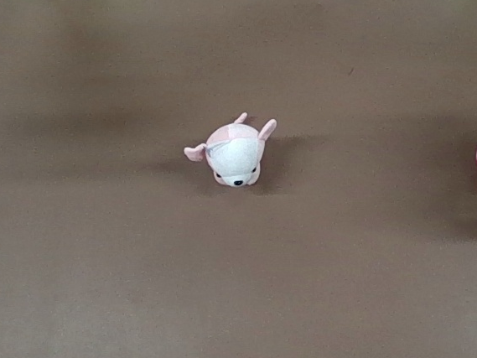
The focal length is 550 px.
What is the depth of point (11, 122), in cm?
117.0
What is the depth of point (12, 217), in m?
1.099
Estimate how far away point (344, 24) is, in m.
1.237
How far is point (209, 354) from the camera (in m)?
1.002
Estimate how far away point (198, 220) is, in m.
1.086
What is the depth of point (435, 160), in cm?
111.8
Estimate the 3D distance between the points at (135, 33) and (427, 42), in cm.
65.2
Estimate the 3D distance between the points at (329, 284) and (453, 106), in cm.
45.3
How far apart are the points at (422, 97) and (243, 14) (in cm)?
43.6
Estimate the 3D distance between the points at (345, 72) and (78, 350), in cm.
75.9
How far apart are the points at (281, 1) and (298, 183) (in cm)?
42.7
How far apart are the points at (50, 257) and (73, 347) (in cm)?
17.5
